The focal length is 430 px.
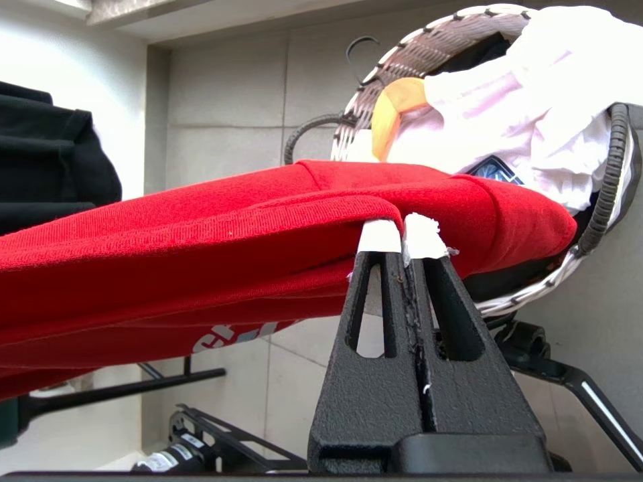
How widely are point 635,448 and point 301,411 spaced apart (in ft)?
2.78

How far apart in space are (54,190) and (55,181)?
0.01m

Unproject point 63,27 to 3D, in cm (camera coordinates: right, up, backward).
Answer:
(-71.7, 59.8, -127.4)

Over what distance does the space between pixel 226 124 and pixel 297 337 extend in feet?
2.15

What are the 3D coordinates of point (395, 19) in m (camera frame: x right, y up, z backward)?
(0.156, 0.465, -0.897)

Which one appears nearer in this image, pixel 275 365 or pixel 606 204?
pixel 606 204

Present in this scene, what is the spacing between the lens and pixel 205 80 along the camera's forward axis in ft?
4.49

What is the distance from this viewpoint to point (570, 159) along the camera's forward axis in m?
0.38

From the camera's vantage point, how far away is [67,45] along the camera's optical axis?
1291 millimetres

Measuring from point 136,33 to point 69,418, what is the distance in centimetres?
126.0

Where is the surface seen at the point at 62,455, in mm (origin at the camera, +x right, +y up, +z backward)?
(-864, -721, -1527)

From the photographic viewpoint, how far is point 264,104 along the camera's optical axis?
47.13 inches

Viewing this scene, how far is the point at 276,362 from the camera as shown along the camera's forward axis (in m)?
1.24

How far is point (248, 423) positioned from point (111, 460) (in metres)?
0.66

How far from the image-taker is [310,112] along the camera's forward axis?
1.09 meters

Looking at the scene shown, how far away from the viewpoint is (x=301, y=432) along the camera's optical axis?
1.20 metres

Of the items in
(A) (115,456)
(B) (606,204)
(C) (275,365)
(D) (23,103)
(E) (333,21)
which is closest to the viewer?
(B) (606,204)

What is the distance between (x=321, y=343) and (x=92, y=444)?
103.2cm

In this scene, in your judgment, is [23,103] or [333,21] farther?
[333,21]

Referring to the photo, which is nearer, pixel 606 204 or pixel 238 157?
pixel 606 204

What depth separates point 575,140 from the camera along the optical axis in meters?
0.37

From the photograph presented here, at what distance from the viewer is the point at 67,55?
4.250 feet

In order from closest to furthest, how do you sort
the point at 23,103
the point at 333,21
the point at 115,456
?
1. the point at 23,103
2. the point at 333,21
3. the point at 115,456
